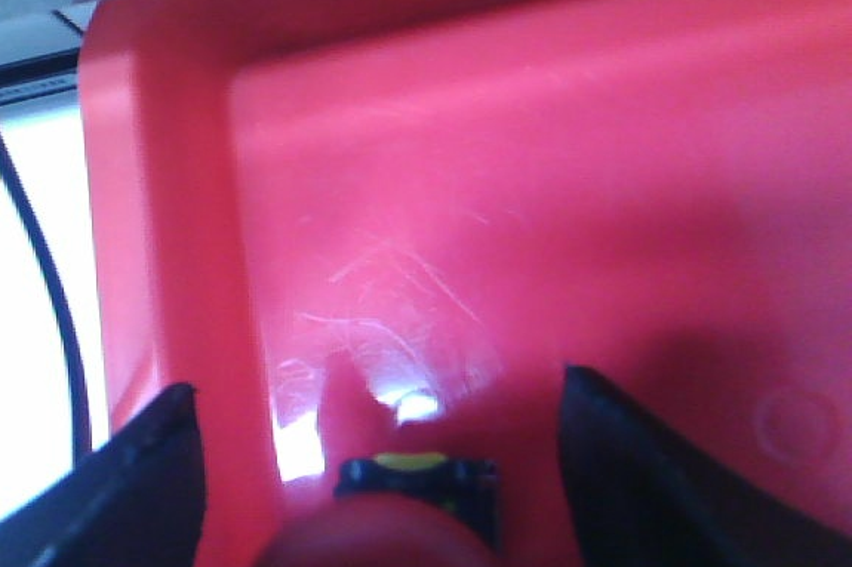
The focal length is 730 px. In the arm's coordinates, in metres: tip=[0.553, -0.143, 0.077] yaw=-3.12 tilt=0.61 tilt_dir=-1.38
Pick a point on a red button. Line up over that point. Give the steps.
Red button: at (375, 552)
Spot straight below the gripper: (417, 426)
Offset right in the image ~ -0.005 m
Offset up in the image ~ -0.022 m
Image right, in the arm's axes = (cos(yaw), sin(yaw)) = (cos(-3.12), sin(-3.12)) = (-1.000, -0.022)
Image up, in the arm's axes = (-sin(yaw), cos(yaw)) = (0.022, -1.000)
Move = offset right * image right + offset up * image up = -0.005 * (-1.000, -0.022) + (-0.022) * (0.022, -1.000) = (0.005, 0.022) m
New position = tip + move = (0.553, -0.143) + (0.005, 0.022) = (0.558, -0.121) m
Distance to move = sqrt(0.005**2 + 0.022**2) = 0.023 m
Already lined up (within 0.02 m)? 0.023 >= 0.02, so no
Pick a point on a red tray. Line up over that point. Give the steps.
Red tray: at (526, 162)
Spot straight below the gripper: (417, 426)
Offset right in the image ~ 0.028 m
Offset up in the image ~ 0.059 m
Image right, in the arm's axes = (cos(yaw), sin(yaw)) = (cos(-3.12), sin(-3.12)) = (-1.000, -0.022)
Image up, in the arm's axes = (-sin(yaw), cos(yaw)) = (0.022, -1.000)
Move = offset right * image right + offset up * image up = 0.028 * (-1.000, -0.022) + 0.059 * (0.022, -1.000) = (-0.027, -0.060) m
New position = tip + move = (0.553, -0.143) + (-0.027, -0.060) = (0.526, -0.203) m
Distance to move = sqrt((-0.027)**2 + (-0.060)**2) = 0.066 m
Already lined up (within 0.02 m)? 0.066 >= 0.02, so no
